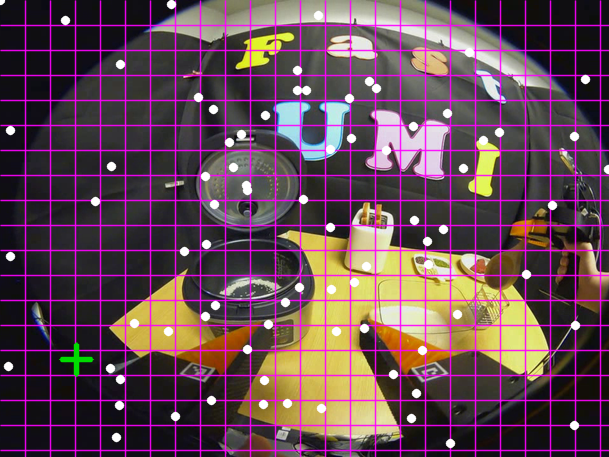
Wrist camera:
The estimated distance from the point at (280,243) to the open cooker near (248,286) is 13.6 cm.
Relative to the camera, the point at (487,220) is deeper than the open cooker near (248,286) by 22.7 cm.
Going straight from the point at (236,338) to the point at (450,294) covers 61.7 cm.
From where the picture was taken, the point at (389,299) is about 47.1 cm away.
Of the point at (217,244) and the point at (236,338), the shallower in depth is the point at (236,338).
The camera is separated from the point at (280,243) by 43.3 cm.
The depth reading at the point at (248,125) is 80.0 cm.
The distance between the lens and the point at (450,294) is 46.4 cm.
